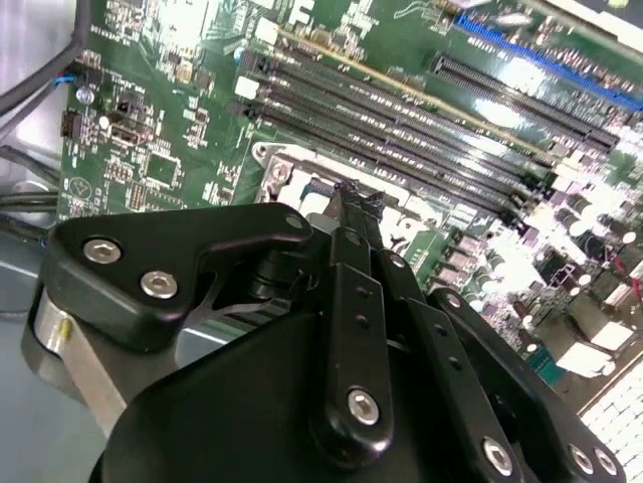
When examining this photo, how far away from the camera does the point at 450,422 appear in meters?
0.069

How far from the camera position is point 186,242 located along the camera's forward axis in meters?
0.084

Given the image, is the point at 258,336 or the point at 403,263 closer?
the point at 258,336

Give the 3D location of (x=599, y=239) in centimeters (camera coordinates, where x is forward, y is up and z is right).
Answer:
(19.8, 0.0, 14.0)

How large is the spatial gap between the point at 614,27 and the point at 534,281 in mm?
147

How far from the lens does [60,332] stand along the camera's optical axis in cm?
7.2

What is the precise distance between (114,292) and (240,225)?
0.125ft

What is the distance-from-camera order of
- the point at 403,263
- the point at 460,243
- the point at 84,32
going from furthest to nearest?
the point at 460,243
the point at 84,32
the point at 403,263

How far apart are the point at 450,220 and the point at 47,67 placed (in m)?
0.194

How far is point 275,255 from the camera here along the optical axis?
0.105 meters

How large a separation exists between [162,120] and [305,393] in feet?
0.552

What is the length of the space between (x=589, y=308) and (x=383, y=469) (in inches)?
7.92

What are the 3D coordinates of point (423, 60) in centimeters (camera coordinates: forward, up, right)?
(17.4, 7.8, 4.5)

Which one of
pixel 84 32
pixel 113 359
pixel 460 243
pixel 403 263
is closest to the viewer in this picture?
pixel 113 359

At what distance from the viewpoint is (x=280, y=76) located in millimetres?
176

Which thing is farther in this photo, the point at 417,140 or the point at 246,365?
the point at 417,140

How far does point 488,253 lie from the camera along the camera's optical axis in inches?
8.46

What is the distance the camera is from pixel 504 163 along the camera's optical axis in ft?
0.619

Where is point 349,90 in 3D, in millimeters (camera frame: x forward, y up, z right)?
(177, 66, 13)

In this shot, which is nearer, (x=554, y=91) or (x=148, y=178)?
(x=554, y=91)

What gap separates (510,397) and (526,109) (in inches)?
5.08

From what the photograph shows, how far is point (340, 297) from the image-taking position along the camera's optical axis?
0.281 feet

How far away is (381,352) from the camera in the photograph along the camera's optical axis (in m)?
0.076
